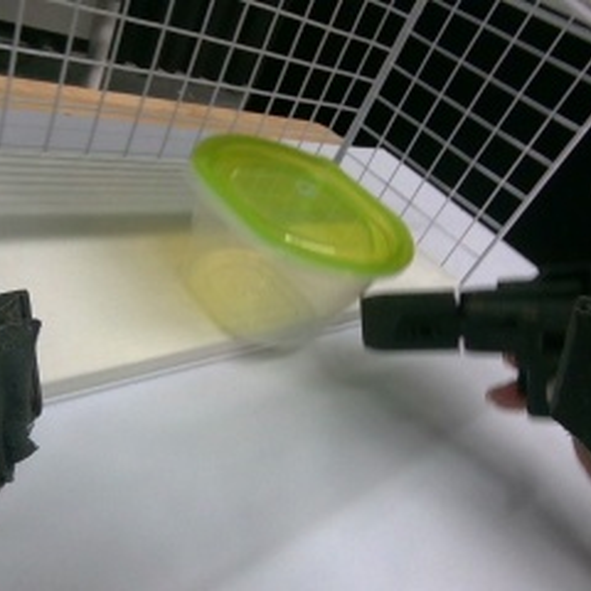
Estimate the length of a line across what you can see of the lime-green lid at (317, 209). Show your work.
True size ≈ 10.4 cm
Opposite edges: (193, 160), (412, 248)
Size in the image = √((412 - 193)² + (248 - 160)²) = 236 px
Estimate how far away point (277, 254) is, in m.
0.205
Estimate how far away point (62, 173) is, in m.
0.290
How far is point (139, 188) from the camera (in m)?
0.311
